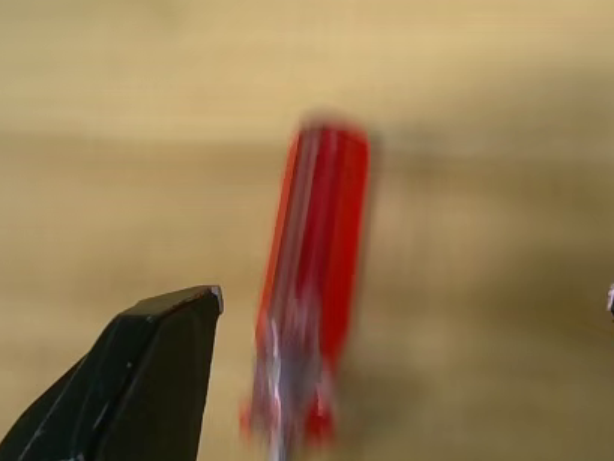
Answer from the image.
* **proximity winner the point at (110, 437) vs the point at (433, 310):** The point at (110, 437).
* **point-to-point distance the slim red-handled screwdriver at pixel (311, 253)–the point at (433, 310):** 36 mm.
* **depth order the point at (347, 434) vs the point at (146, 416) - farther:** The point at (347, 434).
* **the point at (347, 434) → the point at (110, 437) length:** 88 mm.
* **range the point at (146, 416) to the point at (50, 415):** 11 mm.
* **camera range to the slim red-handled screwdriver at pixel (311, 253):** 160 mm.
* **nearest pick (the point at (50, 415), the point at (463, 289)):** The point at (50, 415).
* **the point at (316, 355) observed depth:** 148 mm.
